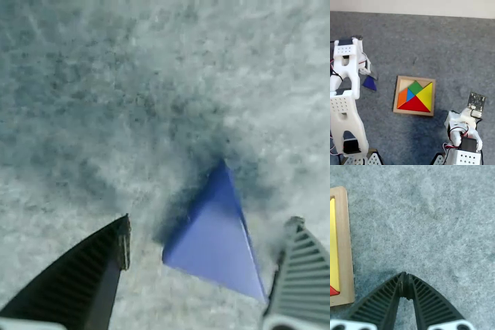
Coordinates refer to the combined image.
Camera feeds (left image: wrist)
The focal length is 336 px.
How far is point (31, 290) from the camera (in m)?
0.090
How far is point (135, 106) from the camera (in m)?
0.107
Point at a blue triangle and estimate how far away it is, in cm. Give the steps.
Position in the image: (213, 240)
Edge pixels: (163, 253), (247, 229)
Size in the image = √((247 − 163)² + (253 − 229)²) = 87 px
Physical size ≈ 3.3 cm
Distance = focal length × physical size ÷ size in the image = 336 × 3.3 ÷ 87 = 12.7 cm
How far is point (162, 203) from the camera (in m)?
0.126
